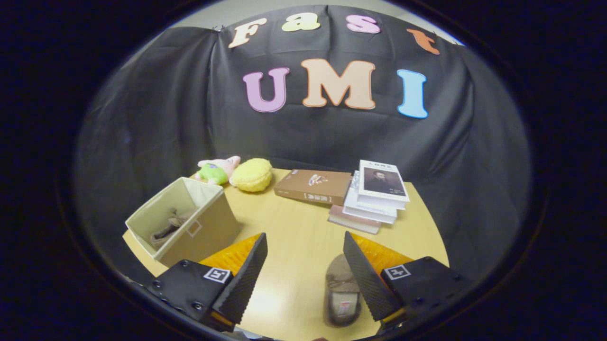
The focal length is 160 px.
Can you tell how far pixel (315, 134) is from the camera, in cm? Round it.
81 cm
Please estimate how far pixel (214, 181) lies from pixel (315, 134). (in cm) Round it.
57 cm
distance camera pixel (214, 181)
(in cm) Round it.
58 cm
Report the point-to-point distance between pixel (398, 98) and pixel (319, 204). (in cm) Round it.
68 cm
camera distance: pixel (398, 98) less than pixel (207, 213)?
no
What is the depth value of pixel (319, 204), in cm? Round it.
53 cm
Checking: how far is pixel (313, 64) from my camera right now, in cm? Round it.
59 cm
